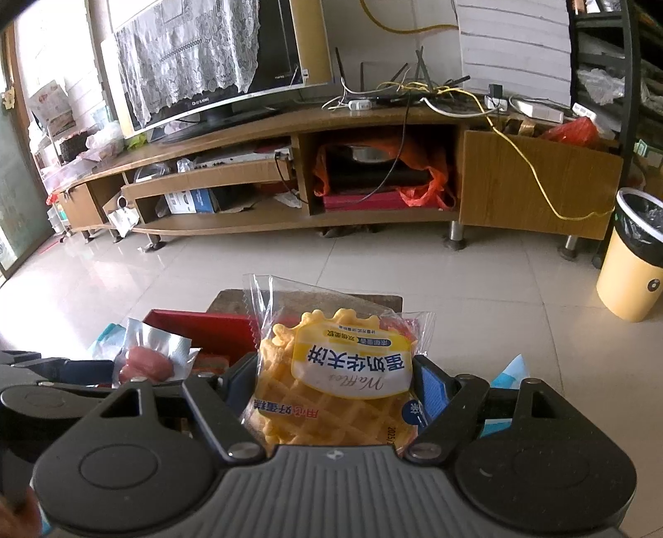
Of the spot at <387, 265> and the spot at <319, 393>, the one nearer the lens is the spot at <319, 393>.
From the spot at <292, 32> to the spot at <401, 428> it is 37.7 in.
Between the spot at <102, 161> and the spot at <292, 32>, the greater distance from the camera belongs to the spot at <102, 161>.
The spot at <110, 124> sits 39.5 in from the camera.
From the lens, the spot at <277, 145> is about 28.8 in away.
Measured point to point, the spot at <110, 124> and the spot at <319, 393> are 62.5 in apart.
Looking through the camera, the spot at <401, 428> is about 4.5 in away.
